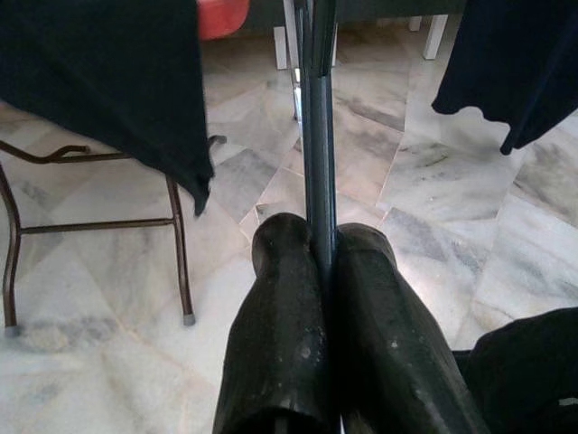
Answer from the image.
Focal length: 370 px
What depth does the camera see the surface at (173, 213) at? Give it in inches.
31.0
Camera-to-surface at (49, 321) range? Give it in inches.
32.3
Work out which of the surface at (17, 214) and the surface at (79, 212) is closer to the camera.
surface at (17, 214)
